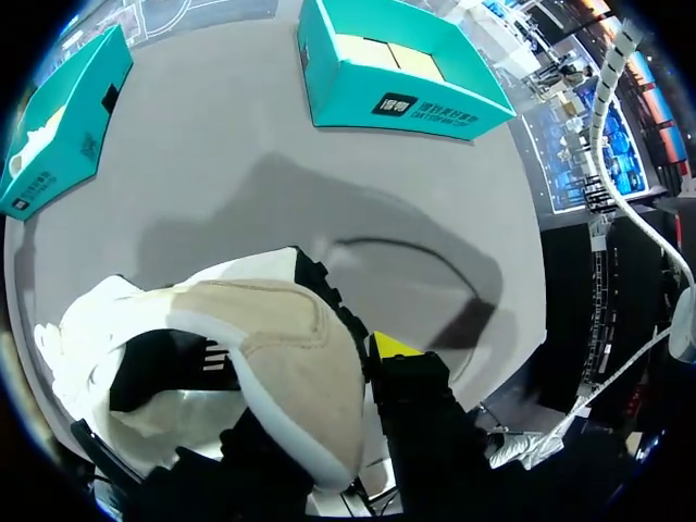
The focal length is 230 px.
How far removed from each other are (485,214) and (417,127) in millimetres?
231

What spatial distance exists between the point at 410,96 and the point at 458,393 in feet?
1.770

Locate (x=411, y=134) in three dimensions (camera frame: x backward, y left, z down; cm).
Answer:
(-37.8, -11.3, -21.6)

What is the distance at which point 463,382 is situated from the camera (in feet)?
1.238

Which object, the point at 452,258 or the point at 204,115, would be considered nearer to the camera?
the point at 204,115

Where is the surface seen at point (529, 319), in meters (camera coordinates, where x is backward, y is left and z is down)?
(-0.477, -0.496, 0.189)

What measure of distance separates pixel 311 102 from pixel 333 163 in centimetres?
11.1

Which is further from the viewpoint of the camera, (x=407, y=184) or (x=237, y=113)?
(x=407, y=184)

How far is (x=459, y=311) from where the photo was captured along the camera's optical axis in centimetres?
38.0

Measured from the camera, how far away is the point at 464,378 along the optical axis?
0.379 m

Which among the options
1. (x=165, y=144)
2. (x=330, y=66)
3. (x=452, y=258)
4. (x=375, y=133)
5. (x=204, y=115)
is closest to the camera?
(x=330, y=66)

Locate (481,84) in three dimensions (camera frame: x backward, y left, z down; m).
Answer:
(-0.344, -0.287, -0.366)

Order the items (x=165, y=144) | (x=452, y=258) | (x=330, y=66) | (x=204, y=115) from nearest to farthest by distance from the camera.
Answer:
1. (x=330, y=66)
2. (x=165, y=144)
3. (x=204, y=115)
4. (x=452, y=258)

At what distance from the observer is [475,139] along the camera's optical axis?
1.471 feet

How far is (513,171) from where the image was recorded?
0.500 m

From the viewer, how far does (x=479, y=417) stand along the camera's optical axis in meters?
1.246

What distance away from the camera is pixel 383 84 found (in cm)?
23.4

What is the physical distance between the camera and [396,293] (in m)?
0.339

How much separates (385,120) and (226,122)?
25.0cm

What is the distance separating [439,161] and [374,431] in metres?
0.507

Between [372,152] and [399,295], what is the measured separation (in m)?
0.229

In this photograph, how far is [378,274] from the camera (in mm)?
331

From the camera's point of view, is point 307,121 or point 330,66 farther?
point 307,121
